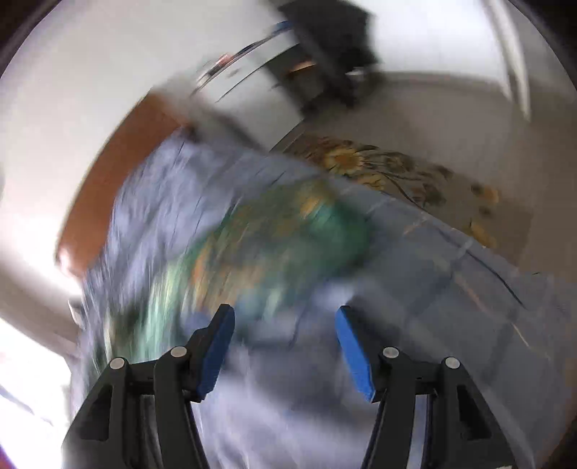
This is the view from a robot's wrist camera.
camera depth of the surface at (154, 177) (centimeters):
112.2
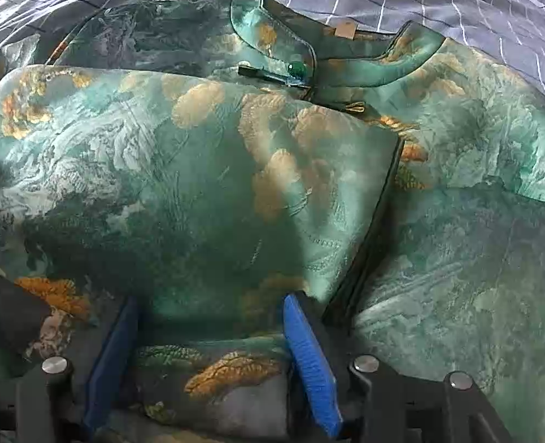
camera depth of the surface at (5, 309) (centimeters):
9.2
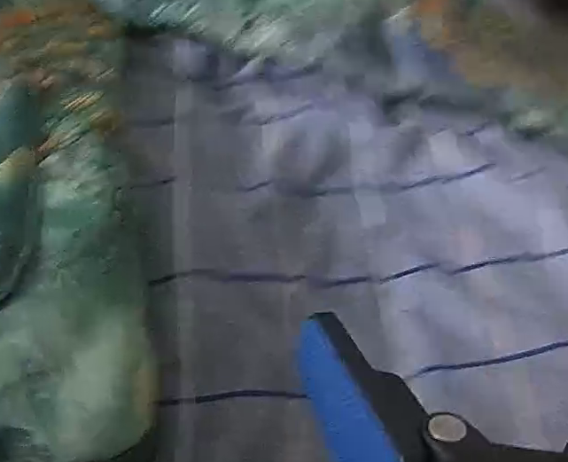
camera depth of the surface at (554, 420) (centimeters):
21.7
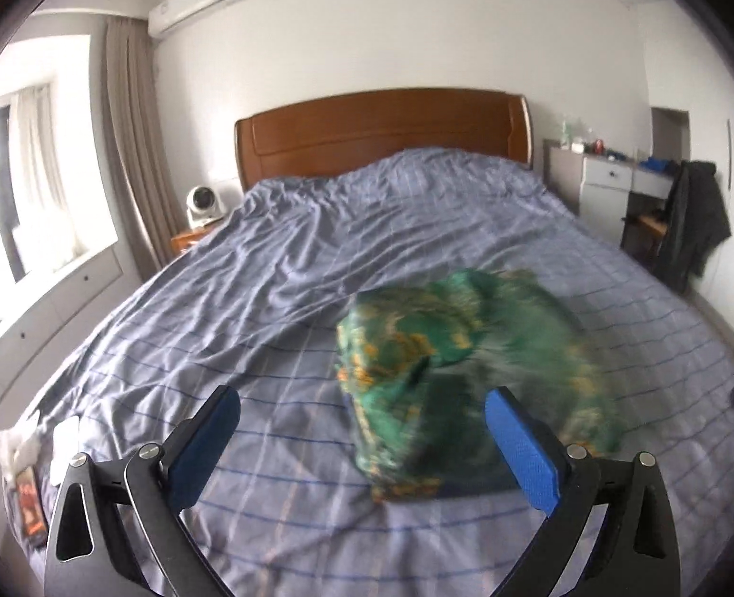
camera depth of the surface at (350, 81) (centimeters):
158.4
